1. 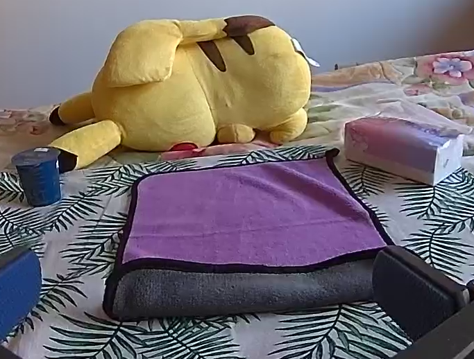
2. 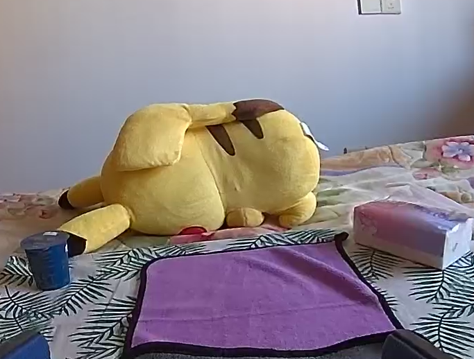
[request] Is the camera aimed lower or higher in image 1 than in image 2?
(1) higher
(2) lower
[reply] (2)
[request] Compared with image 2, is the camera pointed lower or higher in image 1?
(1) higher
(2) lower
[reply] (2)
